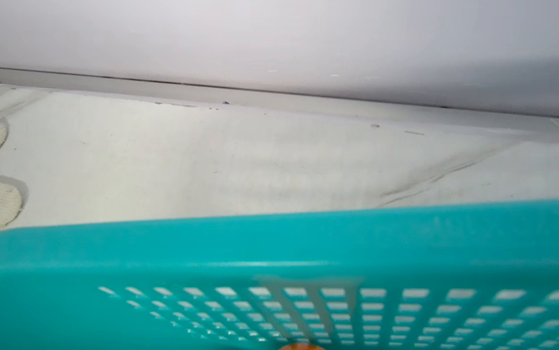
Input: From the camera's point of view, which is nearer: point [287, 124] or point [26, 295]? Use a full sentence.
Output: Between point [287, 124] and point [26, 295], the lens is nearest to point [26, 295].
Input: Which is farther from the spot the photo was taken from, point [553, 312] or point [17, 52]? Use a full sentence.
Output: Ranking point [553, 312] and point [17, 52] by depth, the farther comes out as point [17, 52].
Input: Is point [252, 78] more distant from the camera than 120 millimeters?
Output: yes
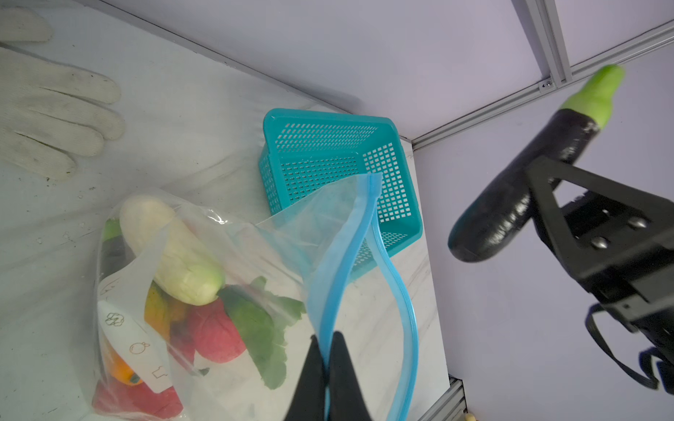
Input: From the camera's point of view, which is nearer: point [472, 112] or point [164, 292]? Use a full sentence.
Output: Between point [472, 112] and point [164, 292], the lens is nearest to point [164, 292].
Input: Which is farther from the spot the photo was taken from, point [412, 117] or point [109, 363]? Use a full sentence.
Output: Ranking point [412, 117] and point [109, 363] by depth, the farther comes out as point [412, 117].
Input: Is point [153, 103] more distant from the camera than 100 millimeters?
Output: yes
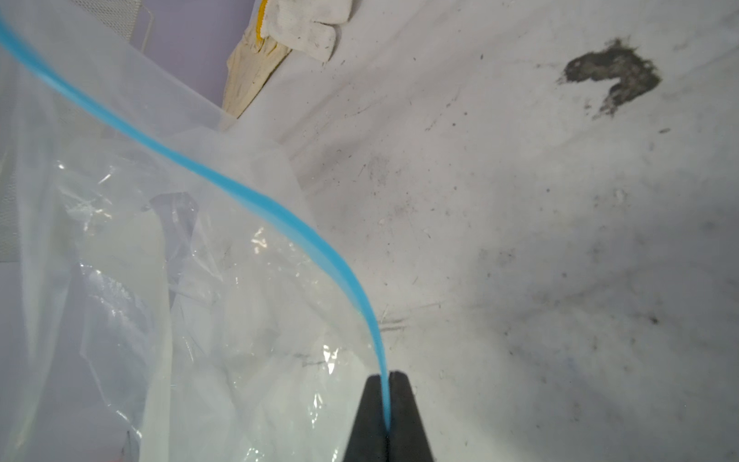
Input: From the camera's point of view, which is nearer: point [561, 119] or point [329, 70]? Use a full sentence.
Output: Between point [561, 119] and point [329, 70], the lens is nearest to point [561, 119].
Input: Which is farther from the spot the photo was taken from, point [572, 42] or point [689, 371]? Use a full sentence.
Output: Ranking point [572, 42] and point [689, 371] by depth, the farther comes out as point [572, 42].
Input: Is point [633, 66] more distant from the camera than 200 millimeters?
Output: no
